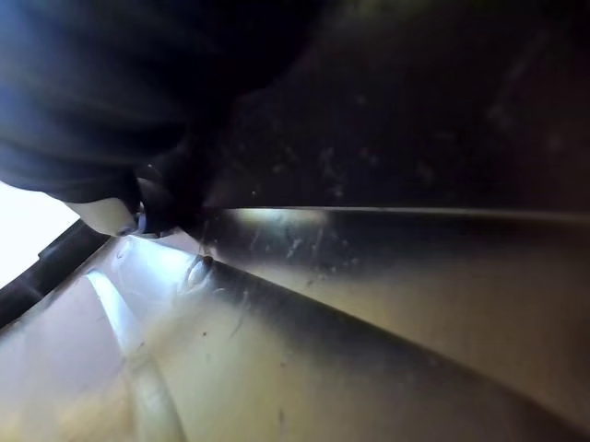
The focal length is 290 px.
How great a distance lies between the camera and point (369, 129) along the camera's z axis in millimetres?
64

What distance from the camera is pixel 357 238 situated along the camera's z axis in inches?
2.60

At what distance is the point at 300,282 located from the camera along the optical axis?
73 millimetres

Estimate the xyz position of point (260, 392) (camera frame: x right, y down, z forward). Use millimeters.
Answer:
(-4, 33, 61)

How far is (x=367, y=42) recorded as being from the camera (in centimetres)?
5.6

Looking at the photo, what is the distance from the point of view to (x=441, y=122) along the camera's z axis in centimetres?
5.5

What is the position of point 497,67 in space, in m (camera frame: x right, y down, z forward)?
(0.035, -0.028, 0.048)

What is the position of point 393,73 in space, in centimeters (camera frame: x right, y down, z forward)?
(2.2, -3.1, 5.7)

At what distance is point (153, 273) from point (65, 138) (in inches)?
2.66

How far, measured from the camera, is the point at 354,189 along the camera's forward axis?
71 millimetres

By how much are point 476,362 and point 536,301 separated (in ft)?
0.040

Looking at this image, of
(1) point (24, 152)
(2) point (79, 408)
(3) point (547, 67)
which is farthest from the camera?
(2) point (79, 408)

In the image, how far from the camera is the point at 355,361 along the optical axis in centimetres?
5.3

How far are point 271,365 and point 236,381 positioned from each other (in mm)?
10

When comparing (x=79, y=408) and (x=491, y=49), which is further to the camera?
(x=79, y=408)

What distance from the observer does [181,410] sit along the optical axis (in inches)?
2.78

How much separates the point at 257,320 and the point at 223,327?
1.3cm

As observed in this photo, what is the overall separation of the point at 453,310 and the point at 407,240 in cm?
1.6

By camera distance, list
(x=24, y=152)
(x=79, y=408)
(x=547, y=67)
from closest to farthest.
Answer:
(x=547, y=67) < (x=24, y=152) < (x=79, y=408)

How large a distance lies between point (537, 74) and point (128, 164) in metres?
0.088

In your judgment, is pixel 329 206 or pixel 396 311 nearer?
pixel 396 311

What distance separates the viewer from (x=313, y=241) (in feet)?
0.242
